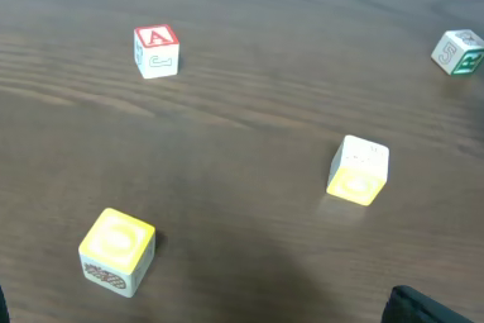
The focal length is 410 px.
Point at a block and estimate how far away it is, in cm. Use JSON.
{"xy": [116, 248], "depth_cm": 20.5}
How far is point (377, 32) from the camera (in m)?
0.428
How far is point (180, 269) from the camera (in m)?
0.234
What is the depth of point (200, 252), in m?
0.243
